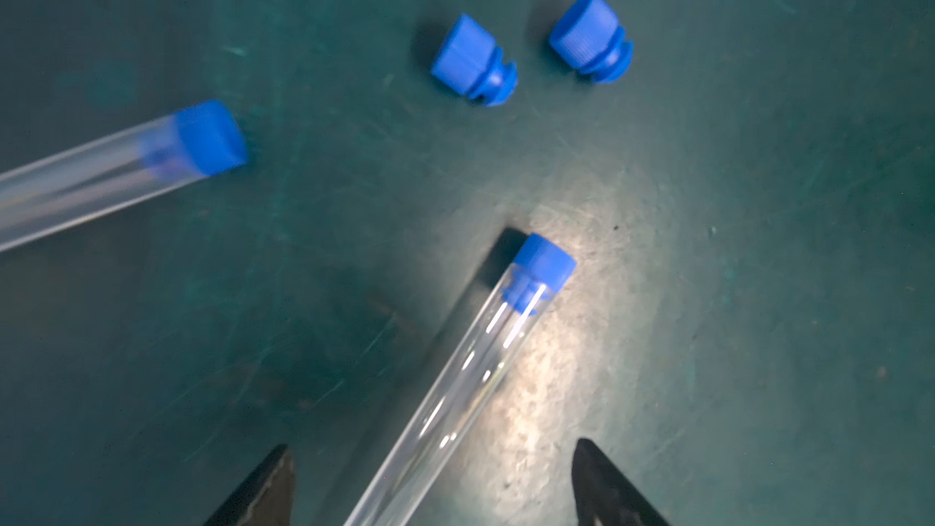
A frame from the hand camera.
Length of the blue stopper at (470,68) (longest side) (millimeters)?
22 mm

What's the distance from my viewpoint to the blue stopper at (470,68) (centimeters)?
9.8 cm

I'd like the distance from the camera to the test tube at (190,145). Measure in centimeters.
9.3 cm

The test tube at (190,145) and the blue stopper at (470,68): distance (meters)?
0.073 m

